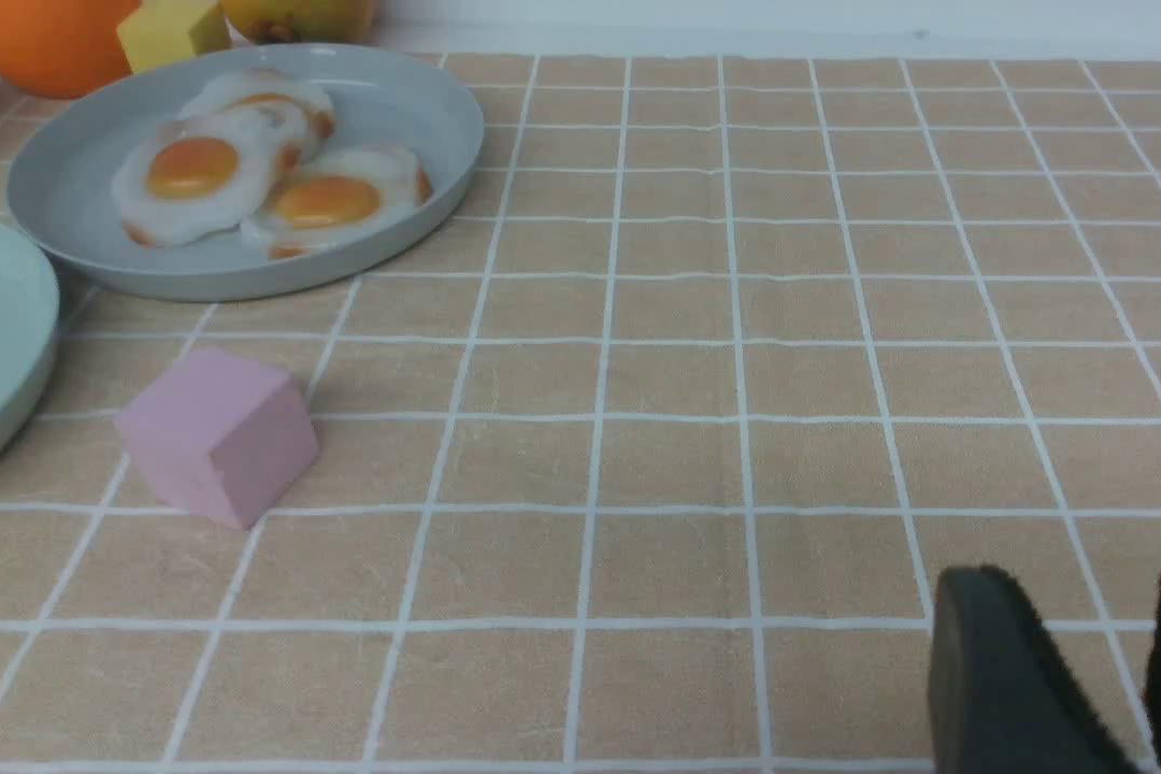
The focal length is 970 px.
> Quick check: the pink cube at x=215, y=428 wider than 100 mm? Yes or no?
no
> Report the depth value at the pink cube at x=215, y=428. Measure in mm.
266 mm
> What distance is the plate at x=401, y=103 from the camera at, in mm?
462 mm
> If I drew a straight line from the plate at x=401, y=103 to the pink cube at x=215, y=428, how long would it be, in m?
0.246 m
